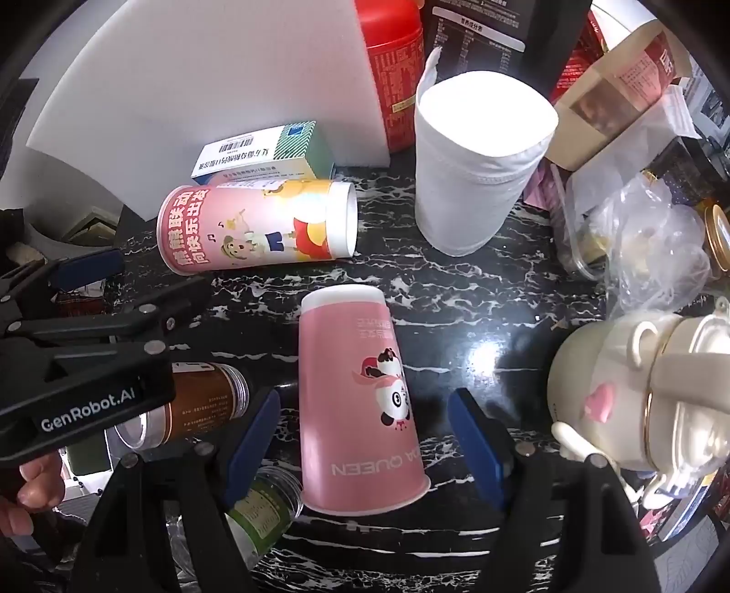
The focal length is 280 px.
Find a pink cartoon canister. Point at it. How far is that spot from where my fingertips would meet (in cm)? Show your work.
Where the fingertips would meet: pixel (365, 391), depth ≈ 12.9 cm
Pink cartoon canister: pixel (361, 454), depth ≈ 14.1 cm
Ahead = object depth − fingertip depth = 14.1 − 12.9 = 1.2 cm
Right of the fingertips ≈ -0.2 cm
Down from the fingertips ≈ 4.0 cm
Total distance = √(ahead² + right² + down²) = √(1.2² + (-0.2)² + 4.0²) = 4.2 cm
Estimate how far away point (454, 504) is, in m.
0.197
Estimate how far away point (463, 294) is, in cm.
22.2
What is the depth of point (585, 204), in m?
0.147
